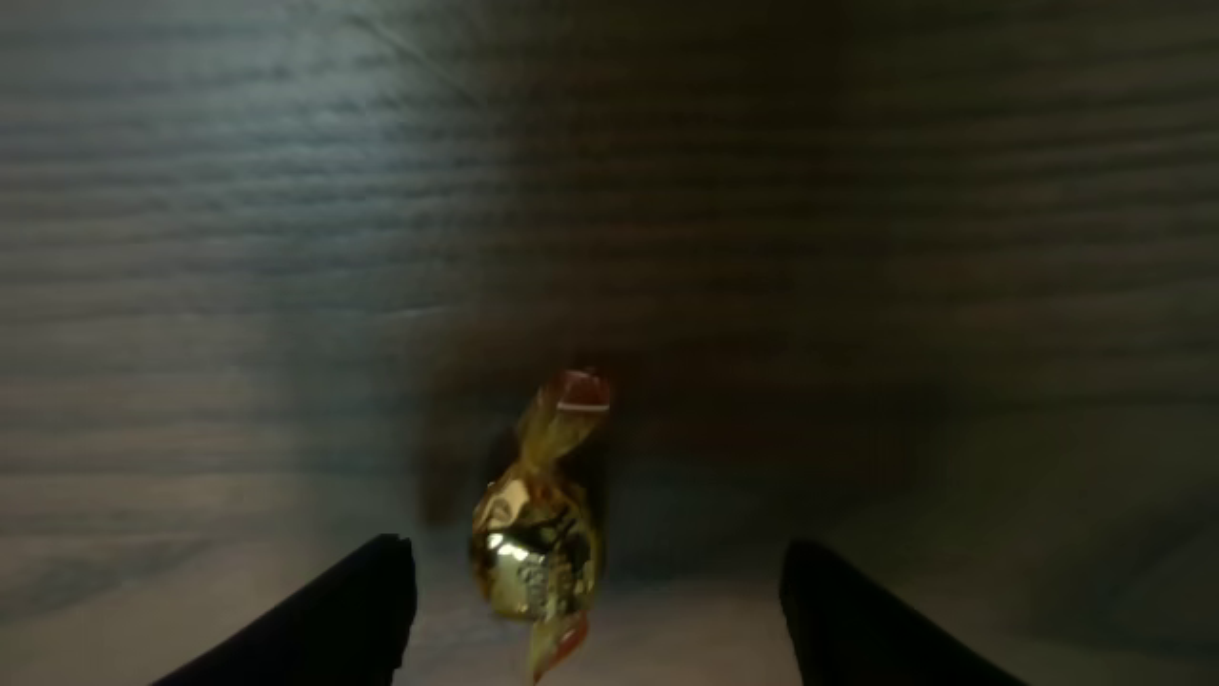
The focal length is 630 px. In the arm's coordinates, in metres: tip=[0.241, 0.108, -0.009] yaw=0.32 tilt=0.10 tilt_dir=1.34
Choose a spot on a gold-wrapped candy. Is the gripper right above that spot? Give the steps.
Gold-wrapped candy: pixel (543, 524)
Going straight down, the gripper lands at: (607, 540)
Offset right in the picture ≈ -0.010 m
Offset up in the picture ≈ 0.005 m
Picture right, in the arm's axes = (cos(yaw), sin(yaw)) = (cos(0.32), sin(0.32)) = (0.949, 0.315)
Picture up, in the arm's axes = (-sin(yaw), cos(yaw)) = (-0.315, 0.949)
Move = offset right × picture right + offset up × picture up = -0.010 × (0.949, 0.315) + 0.005 × (-0.315, 0.949) = (-0.011, 0.002) m
Goal = tip + move = (0.241, 0.108) + (-0.011, 0.002) = (0.230, 0.110) m
Length of the move = √((-0.011)² + 0.002²) = 0.011 m
Lined up (within 0.02 m)? 0.011 < 0.02, so yes
